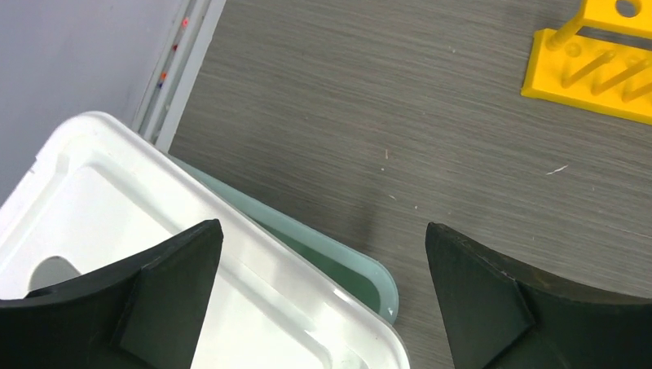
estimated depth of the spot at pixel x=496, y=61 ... 40.3 cm
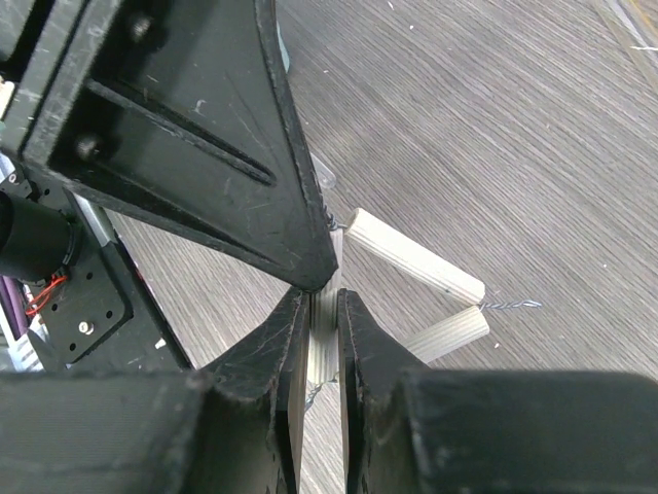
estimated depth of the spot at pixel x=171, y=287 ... 34.4 cm
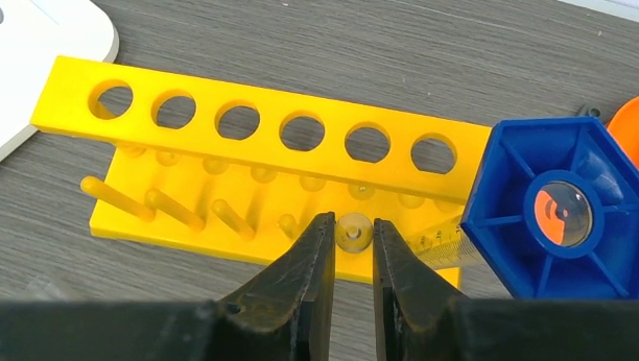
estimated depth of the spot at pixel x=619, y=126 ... 27.3 cm
